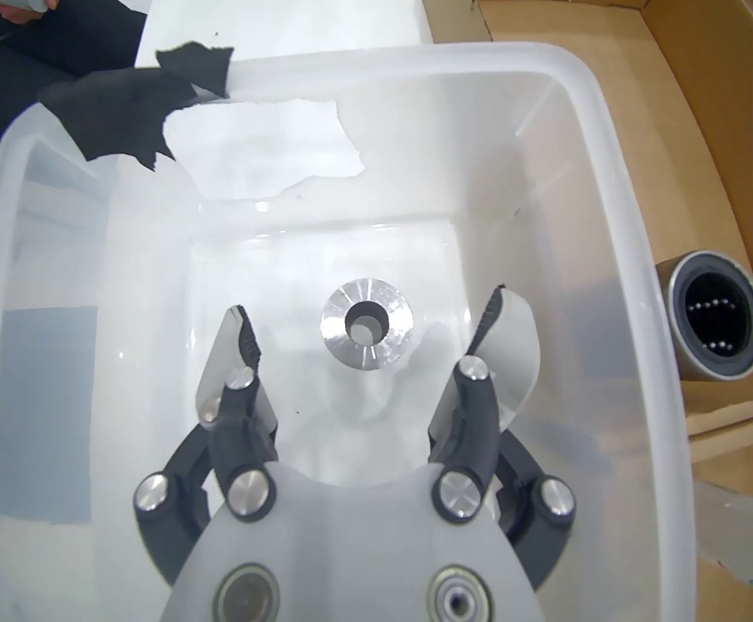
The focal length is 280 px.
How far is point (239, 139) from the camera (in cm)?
10.6
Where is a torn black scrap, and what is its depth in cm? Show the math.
Position in the image: (119, 111)
Endpoints: (133, 68), (161, 152)
Size in the image = √((161 - 133)² + (152 - 68)²) = 89 px
Physical size ≈ 2.9 cm
Depth = focal length · physical size / size in the image = 280 · 2.9 / 89 = 9.1 cm
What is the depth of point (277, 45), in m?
0.208
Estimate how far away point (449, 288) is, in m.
0.168
